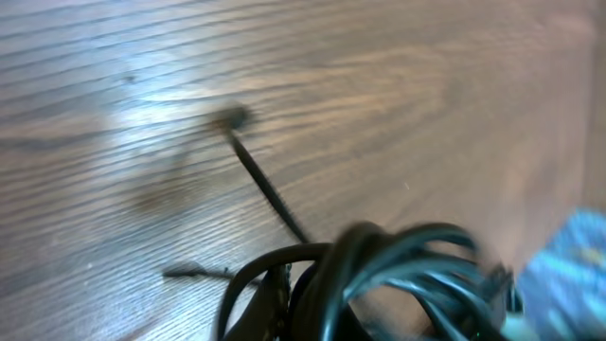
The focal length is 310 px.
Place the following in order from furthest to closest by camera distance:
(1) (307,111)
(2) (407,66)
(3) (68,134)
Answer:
(2) (407,66) > (1) (307,111) > (3) (68,134)

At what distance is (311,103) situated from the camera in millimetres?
247

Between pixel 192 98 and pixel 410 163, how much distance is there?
0.766 feet

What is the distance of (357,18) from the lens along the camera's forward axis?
0.26 meters

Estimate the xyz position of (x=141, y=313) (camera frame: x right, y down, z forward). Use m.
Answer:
(-0.103, 0.090, 0.194)

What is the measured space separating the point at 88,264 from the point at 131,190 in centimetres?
4.7

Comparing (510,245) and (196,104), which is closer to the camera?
(196,104)

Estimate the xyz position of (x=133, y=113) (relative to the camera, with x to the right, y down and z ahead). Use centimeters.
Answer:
(-9.8, -3.3, 17.7)

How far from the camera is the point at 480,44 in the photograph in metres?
0.38

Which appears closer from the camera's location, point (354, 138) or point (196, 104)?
point (196, 104)

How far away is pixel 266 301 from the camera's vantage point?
0.232 ft

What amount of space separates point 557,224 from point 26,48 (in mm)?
867

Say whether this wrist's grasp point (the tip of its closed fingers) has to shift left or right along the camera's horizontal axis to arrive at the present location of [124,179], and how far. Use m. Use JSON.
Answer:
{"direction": "left", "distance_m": 0.104}

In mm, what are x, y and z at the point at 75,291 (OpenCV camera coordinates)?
(-129, 68, 172)

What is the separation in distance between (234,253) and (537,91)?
0.55 m

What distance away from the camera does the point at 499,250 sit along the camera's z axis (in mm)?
500

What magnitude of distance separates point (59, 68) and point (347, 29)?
0.20 m

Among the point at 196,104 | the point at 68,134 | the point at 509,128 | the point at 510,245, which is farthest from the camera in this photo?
the point at 510,245

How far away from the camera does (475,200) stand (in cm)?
42.9

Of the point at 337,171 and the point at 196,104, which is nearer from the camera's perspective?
the point at 196,104

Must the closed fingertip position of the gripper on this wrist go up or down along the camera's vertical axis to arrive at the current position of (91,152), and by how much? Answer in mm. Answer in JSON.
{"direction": "up", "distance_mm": 44}

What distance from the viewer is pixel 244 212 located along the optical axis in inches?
8.92

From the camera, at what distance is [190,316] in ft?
0.70

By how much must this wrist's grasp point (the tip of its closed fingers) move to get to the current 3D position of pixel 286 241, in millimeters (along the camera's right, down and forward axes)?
(-13, 23, 156)

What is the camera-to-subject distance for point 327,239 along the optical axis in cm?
27.7

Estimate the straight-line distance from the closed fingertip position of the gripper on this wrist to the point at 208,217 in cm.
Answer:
13.3

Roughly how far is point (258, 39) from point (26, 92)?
0.438ft
